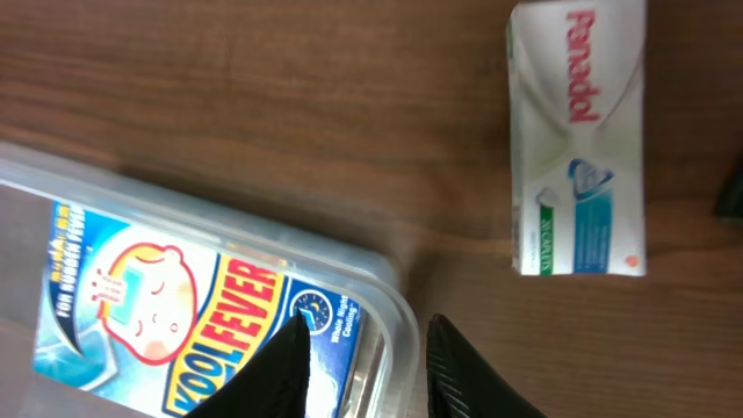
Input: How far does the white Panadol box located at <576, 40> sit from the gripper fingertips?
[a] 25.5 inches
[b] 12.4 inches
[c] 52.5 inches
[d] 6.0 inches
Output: d
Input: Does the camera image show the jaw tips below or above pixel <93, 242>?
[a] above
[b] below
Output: b
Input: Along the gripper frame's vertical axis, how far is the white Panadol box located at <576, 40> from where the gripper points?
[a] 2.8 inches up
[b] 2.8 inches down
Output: a
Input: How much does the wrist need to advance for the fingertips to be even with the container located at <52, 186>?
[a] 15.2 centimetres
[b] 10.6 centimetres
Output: a
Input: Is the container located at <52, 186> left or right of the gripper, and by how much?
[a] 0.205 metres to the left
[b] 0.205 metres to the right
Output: a
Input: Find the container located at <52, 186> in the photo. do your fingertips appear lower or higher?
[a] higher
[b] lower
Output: b
